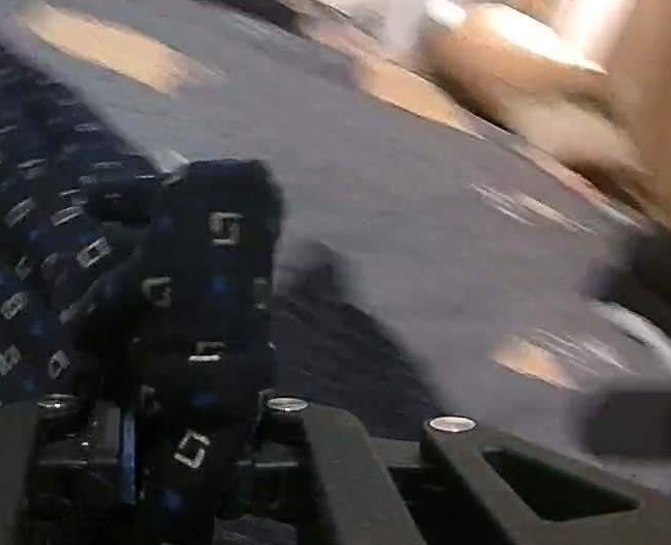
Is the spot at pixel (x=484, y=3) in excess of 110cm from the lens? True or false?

True.

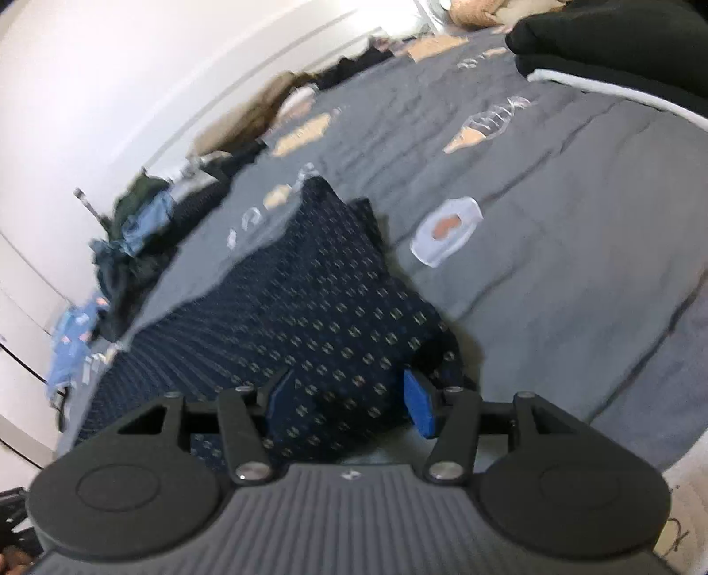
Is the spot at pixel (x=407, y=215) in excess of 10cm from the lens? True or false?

True.

